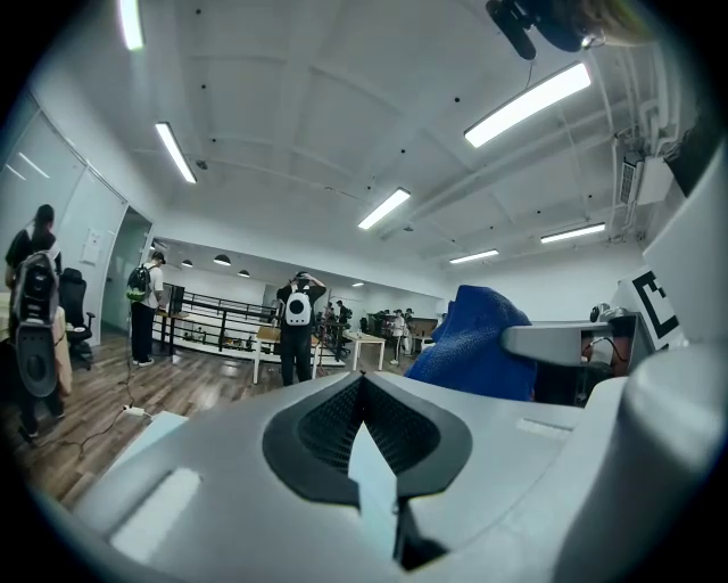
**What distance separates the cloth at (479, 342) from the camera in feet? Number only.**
0.5

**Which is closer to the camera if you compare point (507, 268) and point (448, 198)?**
point (448, 198)

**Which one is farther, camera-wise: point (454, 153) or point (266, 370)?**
point (266, 370)

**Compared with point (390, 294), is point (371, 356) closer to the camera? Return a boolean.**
true

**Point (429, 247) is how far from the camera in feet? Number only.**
15.0

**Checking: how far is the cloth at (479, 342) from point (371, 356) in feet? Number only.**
17.0

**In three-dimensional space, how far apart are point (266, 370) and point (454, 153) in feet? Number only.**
14.5

